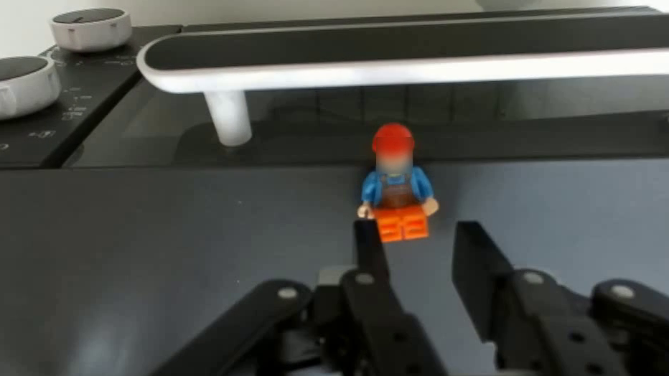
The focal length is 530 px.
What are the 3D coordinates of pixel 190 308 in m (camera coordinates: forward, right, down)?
(0.203, -0.056, 0.047)

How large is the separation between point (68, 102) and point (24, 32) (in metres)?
0.183

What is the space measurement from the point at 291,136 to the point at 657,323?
126 millimetres

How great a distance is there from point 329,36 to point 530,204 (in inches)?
3.42

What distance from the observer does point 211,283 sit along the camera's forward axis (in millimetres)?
197

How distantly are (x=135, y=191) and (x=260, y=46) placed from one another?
66mm

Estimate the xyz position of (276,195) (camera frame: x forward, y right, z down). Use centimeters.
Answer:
(18.0, -2.0, 0.3)

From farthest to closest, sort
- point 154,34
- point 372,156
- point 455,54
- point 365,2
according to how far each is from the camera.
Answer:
1. point 365,2
2. point 154,34
3. point 372,156
4. point 455,54

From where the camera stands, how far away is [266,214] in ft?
0.601

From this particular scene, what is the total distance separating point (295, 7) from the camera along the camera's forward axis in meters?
0.352

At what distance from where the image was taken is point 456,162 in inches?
6.80

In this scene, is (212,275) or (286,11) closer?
(212,275)

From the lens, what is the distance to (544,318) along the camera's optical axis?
0.104 m

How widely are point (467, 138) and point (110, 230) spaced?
131mm

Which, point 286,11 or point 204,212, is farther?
point 286,11

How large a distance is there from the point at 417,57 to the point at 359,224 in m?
0.053

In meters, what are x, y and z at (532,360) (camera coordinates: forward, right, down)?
(0.103, 0.039, 0.034)

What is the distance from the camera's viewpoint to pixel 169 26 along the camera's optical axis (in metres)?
0.340

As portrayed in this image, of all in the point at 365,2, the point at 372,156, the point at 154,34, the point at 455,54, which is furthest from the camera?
the point at 365,2

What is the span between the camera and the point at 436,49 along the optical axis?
0.157 m

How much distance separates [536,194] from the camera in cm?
17.6

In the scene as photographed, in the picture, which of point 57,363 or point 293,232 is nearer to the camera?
point 293,232

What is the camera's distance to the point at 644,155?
0.558ft
